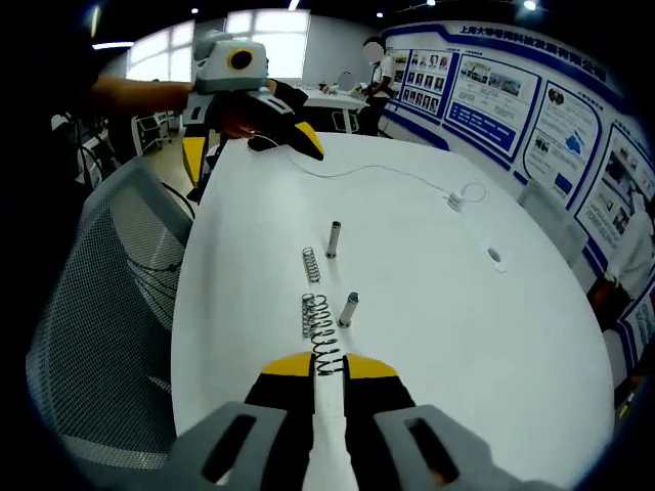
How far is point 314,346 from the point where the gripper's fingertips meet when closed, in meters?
0.10

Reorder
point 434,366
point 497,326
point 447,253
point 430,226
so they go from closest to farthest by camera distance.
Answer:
1. point 434,366
2. point 497,326
3. point 447,253
4. point 430,226

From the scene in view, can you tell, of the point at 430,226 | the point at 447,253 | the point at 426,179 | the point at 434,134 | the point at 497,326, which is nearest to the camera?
the point at 497,326

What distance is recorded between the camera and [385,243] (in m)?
0.35

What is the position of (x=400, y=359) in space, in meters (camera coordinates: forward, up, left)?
(0.221, -0.123, -0.081)

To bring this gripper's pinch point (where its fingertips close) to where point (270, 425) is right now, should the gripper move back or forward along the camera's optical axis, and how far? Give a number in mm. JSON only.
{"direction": "back", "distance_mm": 76}

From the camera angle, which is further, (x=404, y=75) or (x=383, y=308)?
(x=404, y=75)

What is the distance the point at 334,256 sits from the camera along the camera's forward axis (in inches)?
12.43

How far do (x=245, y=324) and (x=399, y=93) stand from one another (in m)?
4.05

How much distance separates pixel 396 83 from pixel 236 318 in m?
4.20

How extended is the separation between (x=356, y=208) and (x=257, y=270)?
0.750 feet

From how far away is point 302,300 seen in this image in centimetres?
25.9

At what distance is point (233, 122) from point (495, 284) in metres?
0.51

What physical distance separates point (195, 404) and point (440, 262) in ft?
1.33

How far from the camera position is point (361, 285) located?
0.29 meters

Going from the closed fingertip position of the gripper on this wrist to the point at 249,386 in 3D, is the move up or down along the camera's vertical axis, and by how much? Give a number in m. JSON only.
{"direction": "down", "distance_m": 0.073}

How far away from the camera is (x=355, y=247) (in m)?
0.34

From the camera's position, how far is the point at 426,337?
0.799 feet

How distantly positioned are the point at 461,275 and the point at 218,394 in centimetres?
39.3

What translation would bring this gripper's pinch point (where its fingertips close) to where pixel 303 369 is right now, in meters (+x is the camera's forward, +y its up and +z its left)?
(-0.035, 0.007, 0.017)

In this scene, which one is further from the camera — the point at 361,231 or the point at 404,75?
the point at 404,75

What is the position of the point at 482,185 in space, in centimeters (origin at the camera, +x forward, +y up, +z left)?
(69.8, 27.9, -62.3)

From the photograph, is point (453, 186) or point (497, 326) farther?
point (453, 186)

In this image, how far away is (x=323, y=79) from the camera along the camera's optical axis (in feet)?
10.80

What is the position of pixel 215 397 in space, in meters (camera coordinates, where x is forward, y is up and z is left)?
(0.161, -0.147, 0.118)

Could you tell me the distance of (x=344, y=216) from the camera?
38.8 centimetres

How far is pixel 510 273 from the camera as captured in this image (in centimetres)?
35.3
